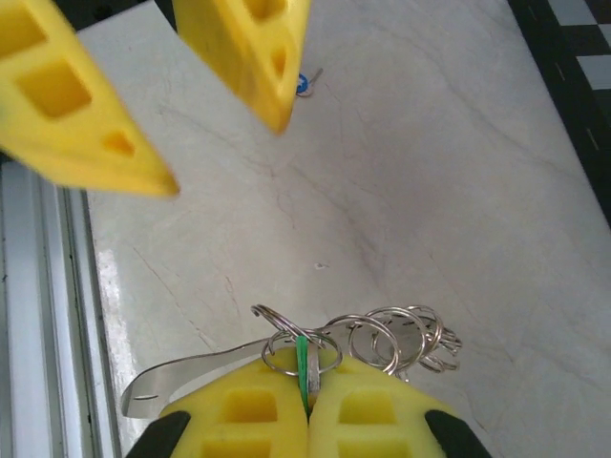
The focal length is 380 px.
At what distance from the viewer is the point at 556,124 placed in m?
0.369

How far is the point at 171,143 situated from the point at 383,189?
0.189 meters

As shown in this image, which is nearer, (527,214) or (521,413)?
(521,413)

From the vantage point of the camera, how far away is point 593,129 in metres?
0.334

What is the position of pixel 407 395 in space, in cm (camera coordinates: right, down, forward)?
(1.9, 3.0, 6.8)

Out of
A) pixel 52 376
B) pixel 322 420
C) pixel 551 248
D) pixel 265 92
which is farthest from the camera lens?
pixel 551 248

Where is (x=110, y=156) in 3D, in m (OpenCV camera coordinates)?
(-0.040, -0.016, 0.078)

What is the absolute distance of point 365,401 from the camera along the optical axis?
71 millimetres

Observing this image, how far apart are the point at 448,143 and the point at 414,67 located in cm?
9.4

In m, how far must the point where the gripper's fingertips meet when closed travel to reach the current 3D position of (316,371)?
0.017

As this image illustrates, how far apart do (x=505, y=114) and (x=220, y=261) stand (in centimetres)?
30.9

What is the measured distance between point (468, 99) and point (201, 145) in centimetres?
26.3

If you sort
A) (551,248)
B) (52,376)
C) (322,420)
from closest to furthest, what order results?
(322,420) < (52,376) < (551,248)

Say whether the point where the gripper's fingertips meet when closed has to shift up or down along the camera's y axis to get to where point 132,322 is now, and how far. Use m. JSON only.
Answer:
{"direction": "down", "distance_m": 0.032}

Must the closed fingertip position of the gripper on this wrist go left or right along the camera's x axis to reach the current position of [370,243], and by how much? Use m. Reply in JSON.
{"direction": "right", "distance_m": 0.055}

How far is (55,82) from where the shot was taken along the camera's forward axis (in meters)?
0.074

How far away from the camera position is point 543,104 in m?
0.377

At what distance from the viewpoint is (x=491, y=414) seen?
0.869ft

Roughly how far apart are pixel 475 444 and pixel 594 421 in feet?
0.991

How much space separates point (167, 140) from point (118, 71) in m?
0.094

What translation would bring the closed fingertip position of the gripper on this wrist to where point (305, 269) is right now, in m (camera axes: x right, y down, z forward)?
(0.002, -0.004, 0.201)

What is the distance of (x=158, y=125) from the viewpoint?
13.08 inches

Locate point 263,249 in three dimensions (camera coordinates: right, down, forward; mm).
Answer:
(-30, 15, 297)

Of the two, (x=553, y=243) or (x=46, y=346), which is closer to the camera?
(x=46, y=346)

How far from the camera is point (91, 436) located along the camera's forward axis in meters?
0.242

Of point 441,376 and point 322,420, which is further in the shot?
point 441,376

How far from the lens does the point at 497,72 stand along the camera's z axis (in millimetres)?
389
